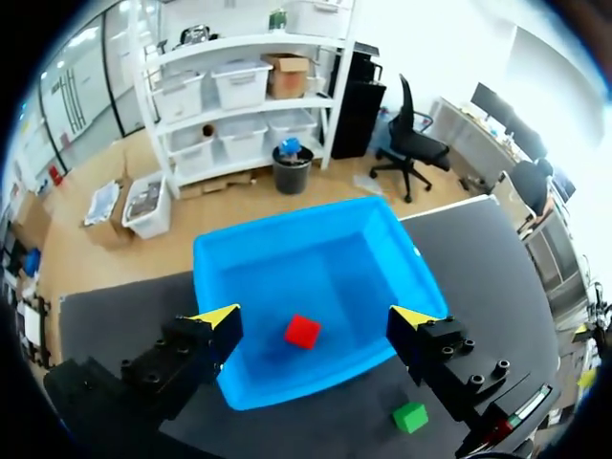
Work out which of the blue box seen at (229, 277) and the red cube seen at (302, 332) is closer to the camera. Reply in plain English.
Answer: Depth-wise, of the blue box seen at (229, 277) and the red cube seen at (302, 332), the nearer is the red cube.
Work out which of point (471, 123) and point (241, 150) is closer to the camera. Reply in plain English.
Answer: Depth-wise, of point (471, 123) and point (241, 150), the nearer is point (241, 150).
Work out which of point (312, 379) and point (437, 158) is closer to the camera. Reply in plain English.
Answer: Depth-wise, of point (312, 379) and point (437, 158), the nearer is point (312, 379).
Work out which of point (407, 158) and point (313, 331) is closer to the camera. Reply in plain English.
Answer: Depth-wise, of point (407, 158) and point (313, 331), the nearer is point (313, 331).
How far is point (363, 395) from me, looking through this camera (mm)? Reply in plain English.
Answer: In camera coordinates, point (363, 395) has a depth of 175mm.
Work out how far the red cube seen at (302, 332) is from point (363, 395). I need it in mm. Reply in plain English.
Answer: The red cube seen at (302, 332) and point (363, 395) are 114mm apart.
